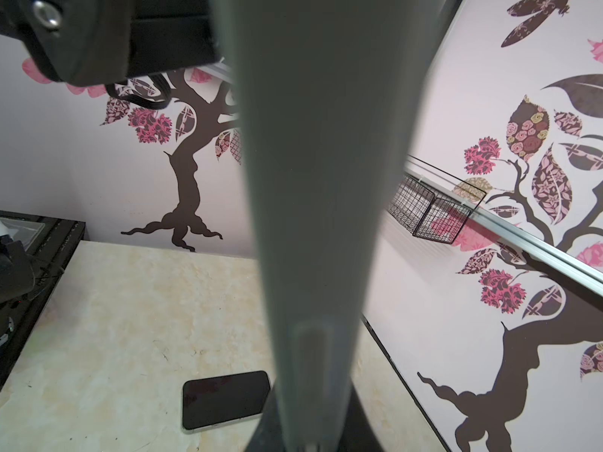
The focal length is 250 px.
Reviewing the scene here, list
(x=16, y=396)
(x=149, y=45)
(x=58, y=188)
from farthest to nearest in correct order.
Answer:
(x=58, y=188) → (x=16, y=396) → (x=149, y=45)

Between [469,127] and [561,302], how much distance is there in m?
0.400

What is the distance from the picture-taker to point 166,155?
63.6 cm

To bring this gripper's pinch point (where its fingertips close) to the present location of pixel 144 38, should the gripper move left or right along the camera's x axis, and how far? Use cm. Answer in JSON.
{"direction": "left", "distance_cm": 7.2}

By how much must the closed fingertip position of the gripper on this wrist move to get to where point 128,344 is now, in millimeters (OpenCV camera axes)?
(-294, 139, 354)

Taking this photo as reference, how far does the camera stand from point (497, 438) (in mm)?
499

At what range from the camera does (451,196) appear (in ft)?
1.958

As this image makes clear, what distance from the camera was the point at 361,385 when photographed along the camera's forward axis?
570mm

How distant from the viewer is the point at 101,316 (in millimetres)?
470

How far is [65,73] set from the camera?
8.7 cm

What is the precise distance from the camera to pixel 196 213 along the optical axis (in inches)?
29.00

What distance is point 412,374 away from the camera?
654mm

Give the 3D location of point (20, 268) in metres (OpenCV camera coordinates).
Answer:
(-0.358, 0.051, 0.342)

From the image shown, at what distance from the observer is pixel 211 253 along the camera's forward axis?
817mm

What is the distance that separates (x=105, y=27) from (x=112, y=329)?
519mm

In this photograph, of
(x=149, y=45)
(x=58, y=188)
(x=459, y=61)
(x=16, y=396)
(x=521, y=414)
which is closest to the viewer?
(x=149, y=45)

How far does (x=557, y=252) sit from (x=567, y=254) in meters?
0.012

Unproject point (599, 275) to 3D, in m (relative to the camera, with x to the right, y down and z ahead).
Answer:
(0.466, 0.072, 0.380)

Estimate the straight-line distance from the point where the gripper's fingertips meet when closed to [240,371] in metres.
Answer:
0.457

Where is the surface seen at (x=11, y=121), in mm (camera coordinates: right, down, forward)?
(-565, -192, 513)

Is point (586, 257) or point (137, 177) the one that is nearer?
point (586, 257)

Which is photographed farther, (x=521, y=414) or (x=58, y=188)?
(x=58, y=188)

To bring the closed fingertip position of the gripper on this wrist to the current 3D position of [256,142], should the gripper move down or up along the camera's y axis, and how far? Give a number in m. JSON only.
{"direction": "up", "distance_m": 0.057}

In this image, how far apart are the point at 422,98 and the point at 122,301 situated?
89.9 centimetres

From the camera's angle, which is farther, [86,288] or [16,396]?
[86,288]

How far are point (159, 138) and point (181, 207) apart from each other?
0.180 m

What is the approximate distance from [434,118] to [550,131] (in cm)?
27.6
